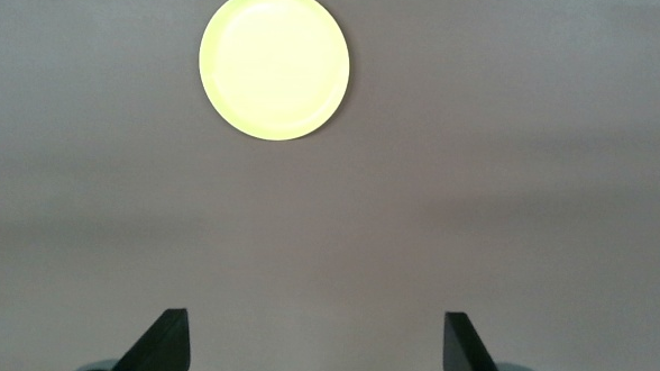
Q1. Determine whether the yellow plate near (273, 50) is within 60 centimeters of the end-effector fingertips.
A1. Yep.

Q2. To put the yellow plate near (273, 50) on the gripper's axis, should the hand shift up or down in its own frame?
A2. Up.

